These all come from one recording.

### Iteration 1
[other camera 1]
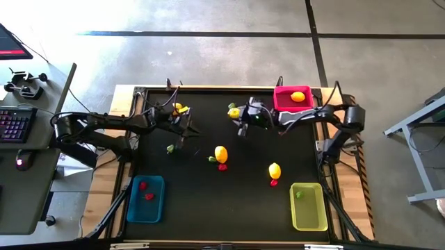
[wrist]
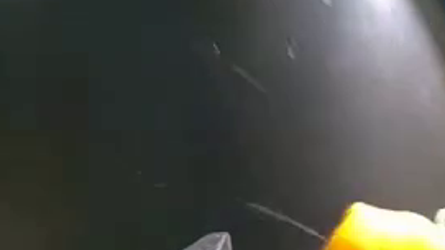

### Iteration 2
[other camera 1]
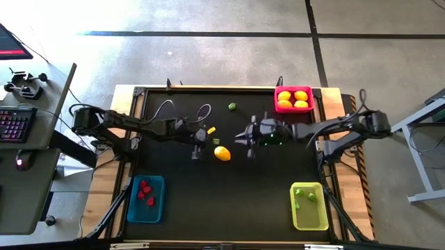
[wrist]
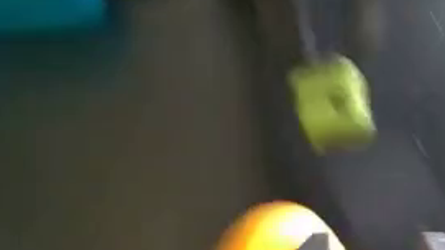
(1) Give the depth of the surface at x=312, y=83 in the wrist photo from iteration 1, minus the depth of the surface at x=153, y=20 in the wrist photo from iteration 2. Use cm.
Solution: -18.5 centimeters.
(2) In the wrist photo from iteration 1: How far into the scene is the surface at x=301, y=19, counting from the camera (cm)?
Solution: 27.4 centimeters.

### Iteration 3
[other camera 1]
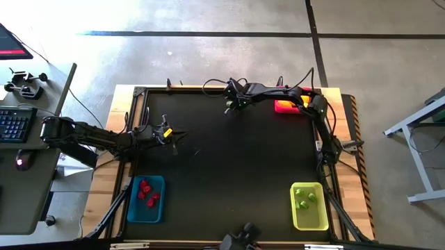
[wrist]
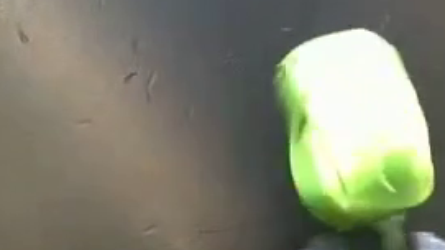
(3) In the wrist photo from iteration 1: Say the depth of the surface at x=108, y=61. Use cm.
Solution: 23.1 centimeters.
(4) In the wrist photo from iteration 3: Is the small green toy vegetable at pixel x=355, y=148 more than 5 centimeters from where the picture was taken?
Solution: Yes.
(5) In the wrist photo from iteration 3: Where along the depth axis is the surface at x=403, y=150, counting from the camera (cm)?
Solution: 8.7 centimeters.
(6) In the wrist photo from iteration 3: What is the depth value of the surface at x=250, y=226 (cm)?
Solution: 10.9 centimeters.
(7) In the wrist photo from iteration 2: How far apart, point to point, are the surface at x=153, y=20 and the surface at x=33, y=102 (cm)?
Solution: 11.0 centimeters.
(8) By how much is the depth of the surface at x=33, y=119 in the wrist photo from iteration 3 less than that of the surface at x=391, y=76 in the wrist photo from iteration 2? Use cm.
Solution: 23.3 centimeters.
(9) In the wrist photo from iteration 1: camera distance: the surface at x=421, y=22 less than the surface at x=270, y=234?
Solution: No.
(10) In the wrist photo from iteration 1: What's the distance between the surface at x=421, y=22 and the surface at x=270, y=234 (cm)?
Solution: 17.0 centimeters.
